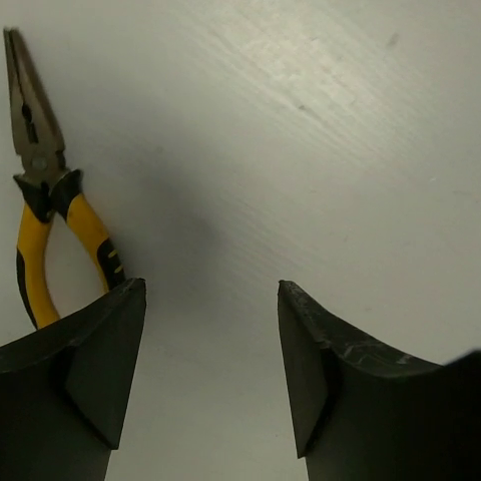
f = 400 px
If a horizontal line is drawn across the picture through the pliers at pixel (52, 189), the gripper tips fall below it.
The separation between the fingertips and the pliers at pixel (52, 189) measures 10.5 cm.
